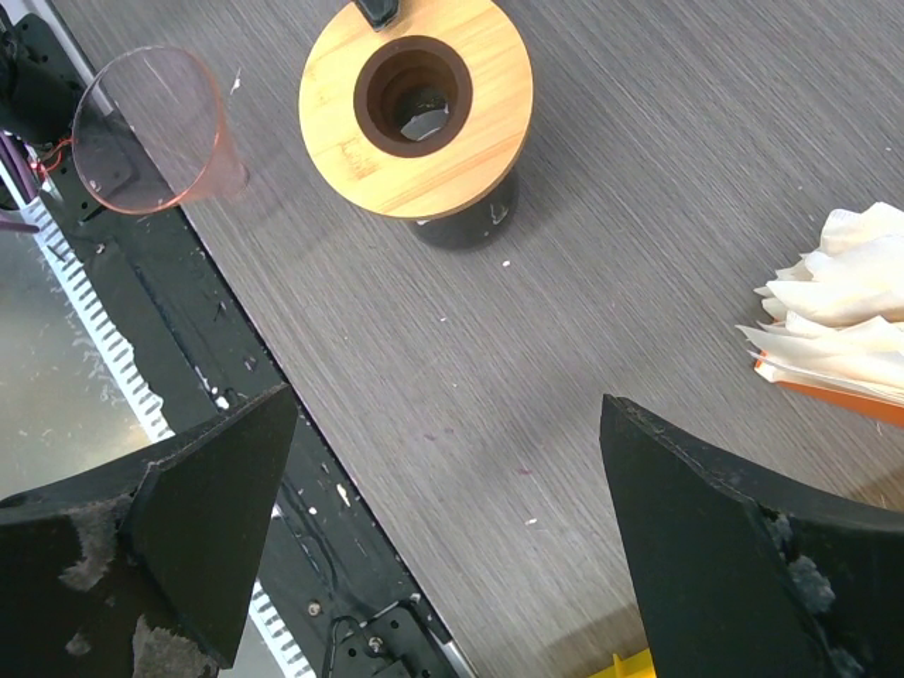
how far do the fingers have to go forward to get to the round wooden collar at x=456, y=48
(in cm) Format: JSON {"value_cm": 20.5}
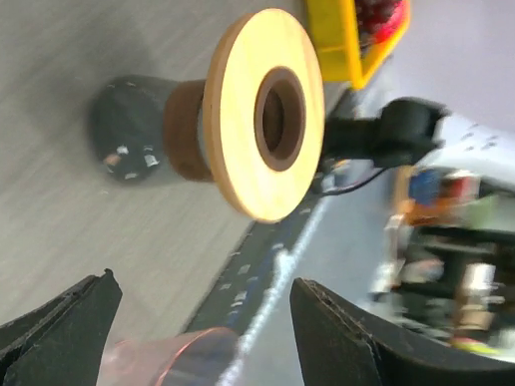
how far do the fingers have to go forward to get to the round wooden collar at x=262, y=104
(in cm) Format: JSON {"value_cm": 10.8}
